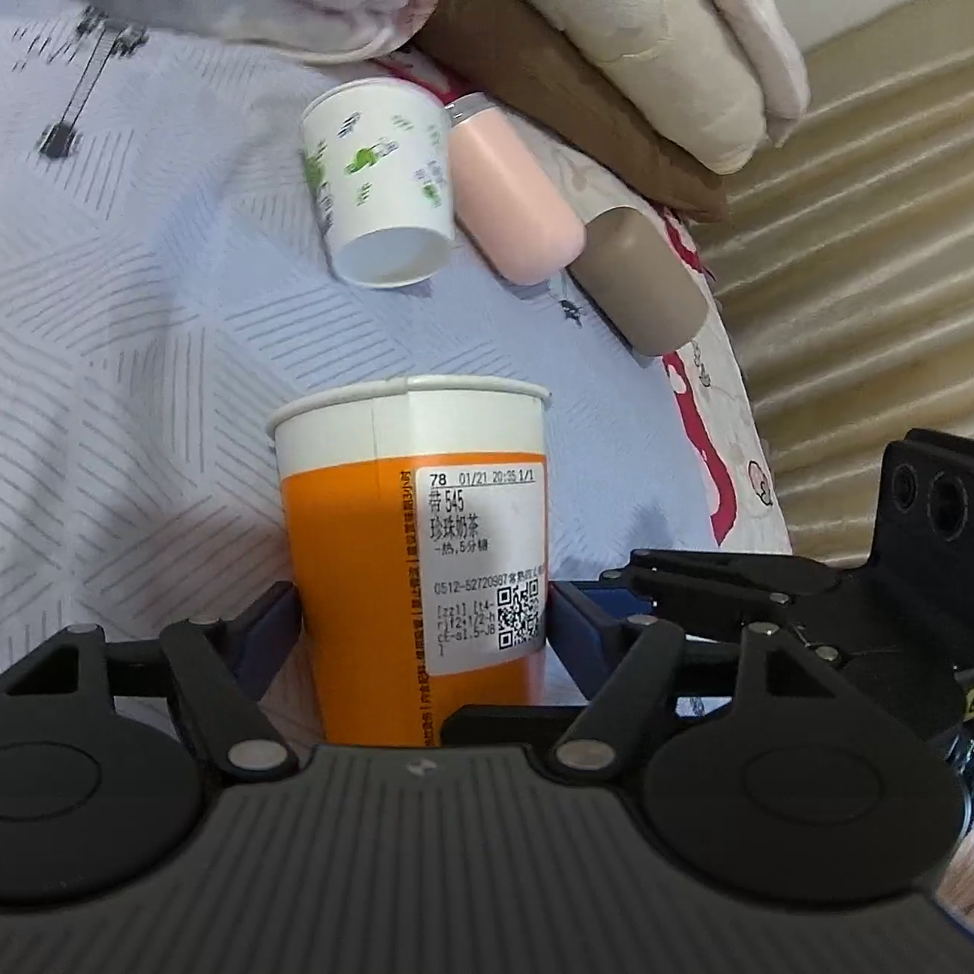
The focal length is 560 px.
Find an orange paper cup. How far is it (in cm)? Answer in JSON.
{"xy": [413, 485], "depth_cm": 12.0}
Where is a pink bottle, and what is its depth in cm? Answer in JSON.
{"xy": [513, 211], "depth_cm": 27.9}
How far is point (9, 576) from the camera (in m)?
0.117
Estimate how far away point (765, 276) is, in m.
1.004
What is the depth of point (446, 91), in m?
0.423
